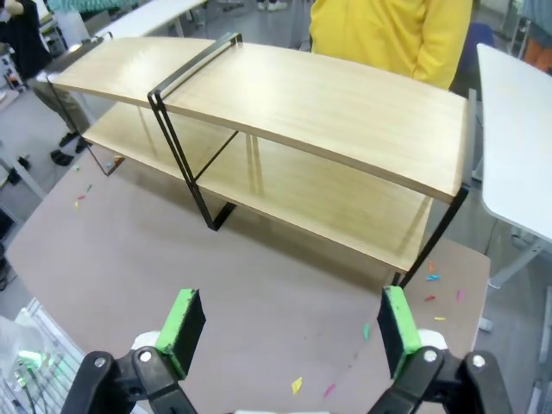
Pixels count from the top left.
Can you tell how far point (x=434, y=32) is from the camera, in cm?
55.2
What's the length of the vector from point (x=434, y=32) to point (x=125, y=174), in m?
1.024
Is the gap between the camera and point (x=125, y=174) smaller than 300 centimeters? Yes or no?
yes
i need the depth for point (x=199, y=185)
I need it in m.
0.717
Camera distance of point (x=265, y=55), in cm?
60.0
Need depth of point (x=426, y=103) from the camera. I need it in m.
0.456
